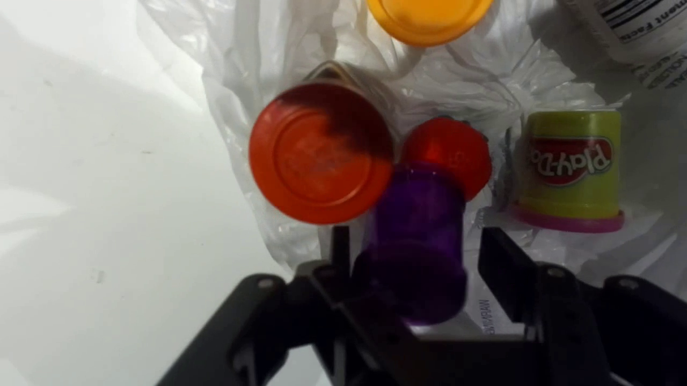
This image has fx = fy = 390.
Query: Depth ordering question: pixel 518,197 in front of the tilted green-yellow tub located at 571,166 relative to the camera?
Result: No.
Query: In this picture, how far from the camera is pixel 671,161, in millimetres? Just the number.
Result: 211
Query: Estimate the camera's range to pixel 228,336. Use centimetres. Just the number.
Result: 9.4
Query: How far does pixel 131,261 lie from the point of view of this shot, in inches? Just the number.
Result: 10.2
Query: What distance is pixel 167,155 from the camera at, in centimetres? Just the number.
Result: 23.3
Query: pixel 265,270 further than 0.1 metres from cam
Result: Yes.
